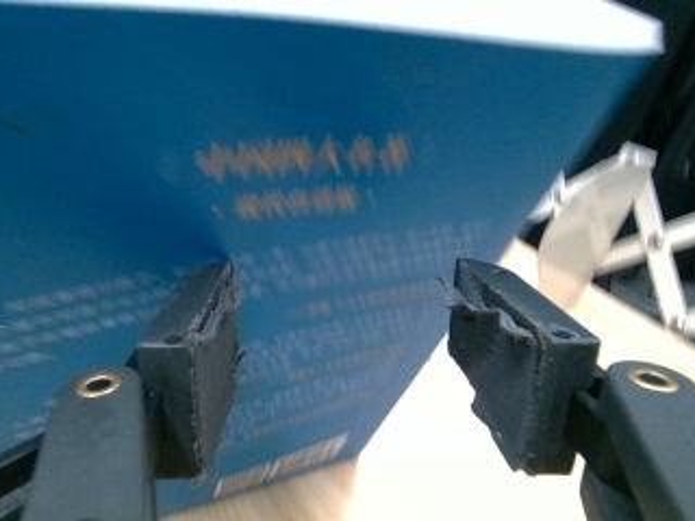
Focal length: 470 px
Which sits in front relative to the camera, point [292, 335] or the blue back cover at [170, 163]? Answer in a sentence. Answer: The blue back cover at [170, 163] is nearer the lens.
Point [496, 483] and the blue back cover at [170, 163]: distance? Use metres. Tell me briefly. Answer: Around 0.265 metres.
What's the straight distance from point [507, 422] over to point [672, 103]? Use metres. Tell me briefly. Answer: Somewhere around 1.649 metres.
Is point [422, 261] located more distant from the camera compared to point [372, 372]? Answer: no
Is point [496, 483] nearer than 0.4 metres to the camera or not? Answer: yes
